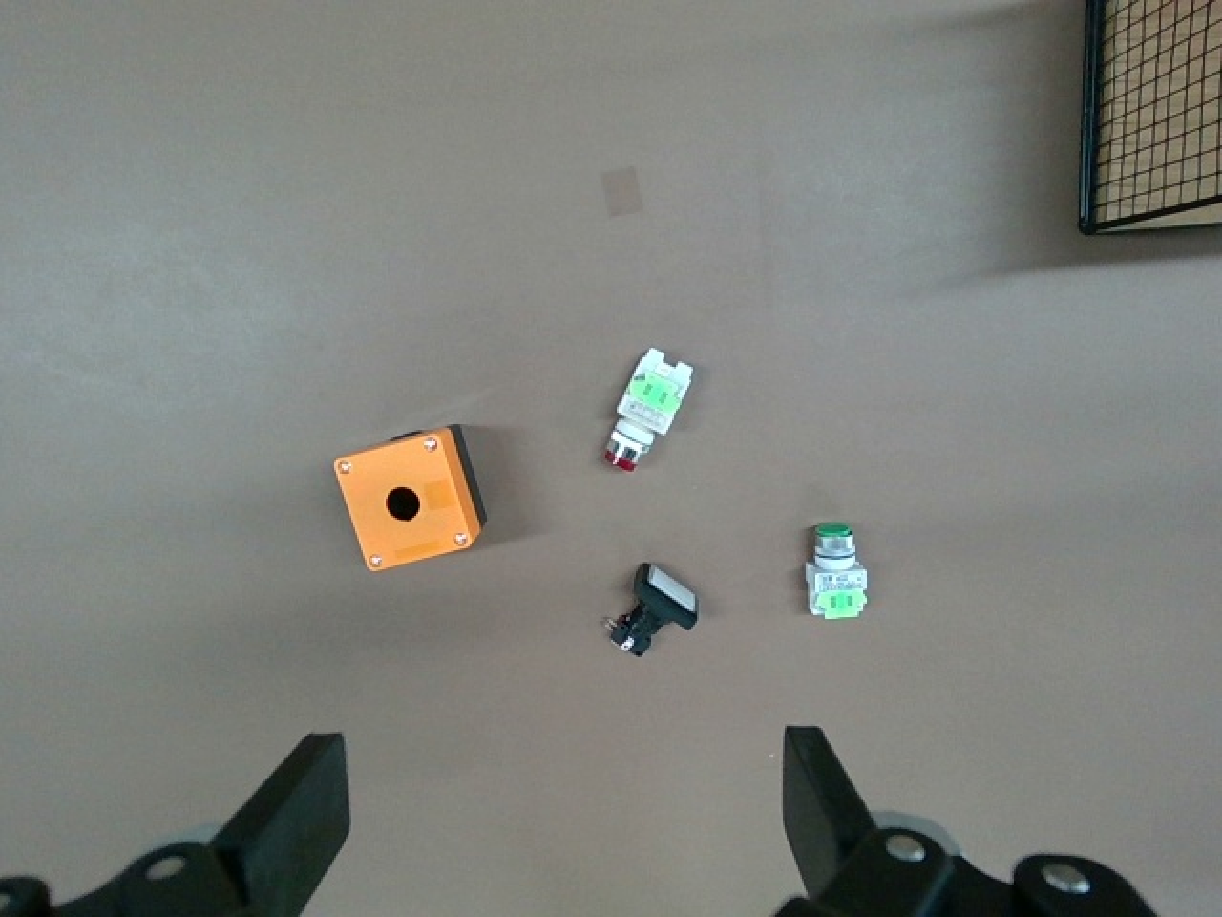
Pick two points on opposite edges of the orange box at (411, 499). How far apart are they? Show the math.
Actual size ≈ 7.7 cm
Edges: (395, 440), (428, 556)
Size in the image = √((428 - 395)² + (556 - 440)²) = 121 px
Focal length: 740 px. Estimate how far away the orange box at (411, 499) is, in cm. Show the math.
Depth = focal length · actual size / size in the image = 740 · 7.7 / 121 = 47.1 cm
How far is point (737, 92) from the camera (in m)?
0.490
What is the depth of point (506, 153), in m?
0.495
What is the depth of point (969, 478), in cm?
53.7
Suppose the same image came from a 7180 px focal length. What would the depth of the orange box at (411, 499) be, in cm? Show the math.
Depth = focal length · actual size / size in the image = 7180 · 7.7 / 121 = 456.9 cm
